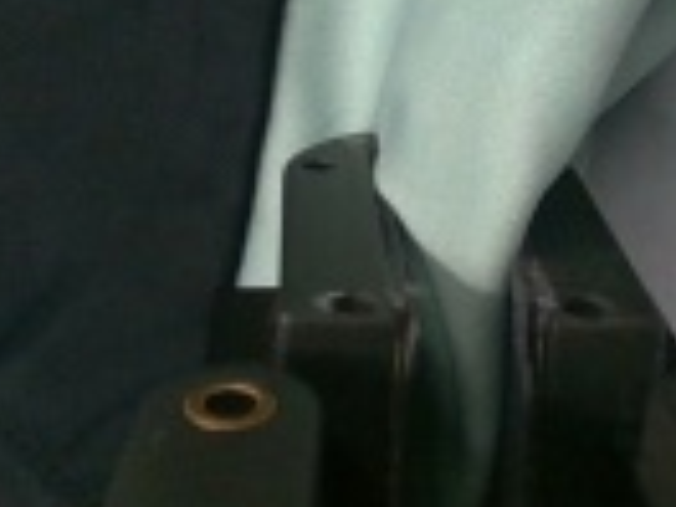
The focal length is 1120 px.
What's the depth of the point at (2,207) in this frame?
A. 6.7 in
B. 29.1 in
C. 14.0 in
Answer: A. 6.7 in
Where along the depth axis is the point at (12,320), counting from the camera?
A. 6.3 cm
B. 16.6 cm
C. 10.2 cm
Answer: B. 16.6 cm
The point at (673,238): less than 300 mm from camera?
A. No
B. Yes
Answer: B. Yes
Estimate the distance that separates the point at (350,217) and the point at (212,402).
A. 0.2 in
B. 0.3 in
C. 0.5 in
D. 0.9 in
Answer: D. 0.9 in
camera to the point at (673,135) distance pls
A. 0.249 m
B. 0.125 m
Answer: B. 0.125 m
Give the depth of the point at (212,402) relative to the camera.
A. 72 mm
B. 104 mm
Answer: A. 72 mm
